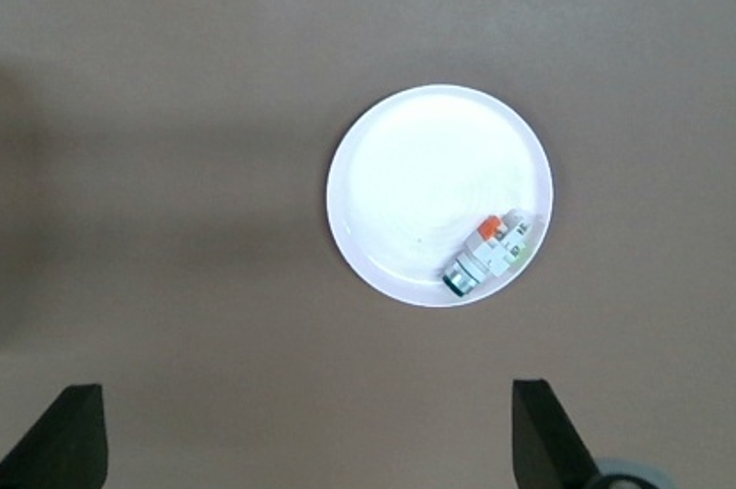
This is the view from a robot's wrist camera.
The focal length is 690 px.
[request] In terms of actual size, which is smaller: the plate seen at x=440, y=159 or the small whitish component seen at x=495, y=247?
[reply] The small whitish component
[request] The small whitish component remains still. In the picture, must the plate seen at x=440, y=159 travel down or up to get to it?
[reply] Down
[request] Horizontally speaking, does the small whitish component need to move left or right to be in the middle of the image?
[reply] Left
